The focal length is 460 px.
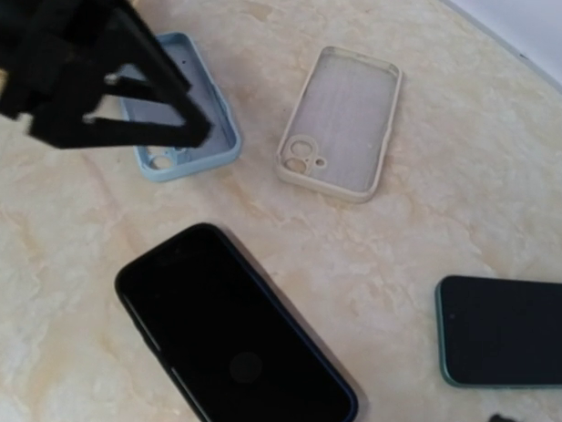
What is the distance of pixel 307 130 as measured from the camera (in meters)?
0.35

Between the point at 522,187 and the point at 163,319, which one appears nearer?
the point at 163,319

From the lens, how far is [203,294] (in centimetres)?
26.9

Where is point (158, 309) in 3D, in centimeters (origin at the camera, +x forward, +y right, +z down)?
(26.2, -7.1, 5.7)

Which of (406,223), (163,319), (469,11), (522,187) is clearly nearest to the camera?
(163,319)

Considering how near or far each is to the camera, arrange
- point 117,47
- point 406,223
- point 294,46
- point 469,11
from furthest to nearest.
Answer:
point 469,11 > point 294,46 > point 406,223 > point 117,47

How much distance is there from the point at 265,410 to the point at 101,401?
92mm

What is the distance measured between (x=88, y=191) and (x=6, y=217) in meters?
0.06

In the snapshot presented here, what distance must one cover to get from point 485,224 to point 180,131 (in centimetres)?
22.4

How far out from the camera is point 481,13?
1.561 ft

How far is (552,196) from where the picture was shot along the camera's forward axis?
1.118 ft

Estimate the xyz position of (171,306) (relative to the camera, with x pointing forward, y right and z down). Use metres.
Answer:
(0.264, -0.064, 0.056)

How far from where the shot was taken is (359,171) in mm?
335

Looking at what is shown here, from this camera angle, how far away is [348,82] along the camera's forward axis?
1.267 ft

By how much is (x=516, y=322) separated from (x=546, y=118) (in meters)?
0.21

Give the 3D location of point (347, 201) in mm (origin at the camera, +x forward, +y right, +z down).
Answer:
(323, 46, -6)

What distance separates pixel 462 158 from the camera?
354 millimetres

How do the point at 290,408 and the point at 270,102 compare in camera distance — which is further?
the point at 270,102

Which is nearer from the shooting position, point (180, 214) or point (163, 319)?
point (163, 319)

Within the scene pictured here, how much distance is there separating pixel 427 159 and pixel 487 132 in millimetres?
70

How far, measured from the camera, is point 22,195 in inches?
12.07

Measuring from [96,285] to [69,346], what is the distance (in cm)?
4.1

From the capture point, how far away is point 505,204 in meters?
0.33
